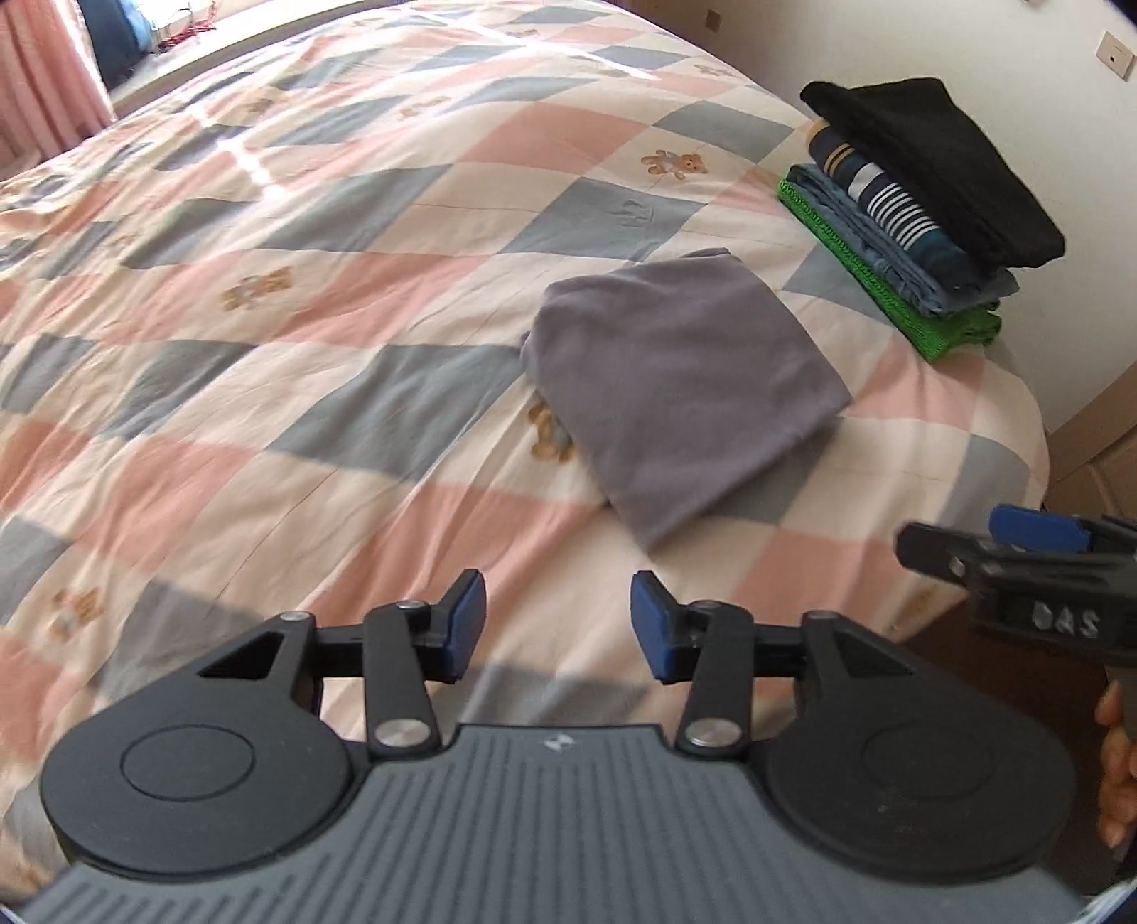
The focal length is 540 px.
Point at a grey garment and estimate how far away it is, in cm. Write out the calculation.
Location: (681, 377)
Edge pixels: (607, 274), (751, 477)
Size in the image = √((751 - 607)² + (477 - 274)²) = 249 px
Real size ≈ 18.7 cm
Depth = focal length × real size / size in the image = 540 × 18.7 / 249 = 40.6 cm
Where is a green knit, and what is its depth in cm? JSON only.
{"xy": [933, 335], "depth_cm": 43.9}
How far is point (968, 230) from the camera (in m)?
0.337
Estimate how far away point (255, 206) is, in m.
0.540
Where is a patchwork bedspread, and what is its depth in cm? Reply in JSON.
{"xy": [270, 300], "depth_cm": 45.8}
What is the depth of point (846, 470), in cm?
38.7
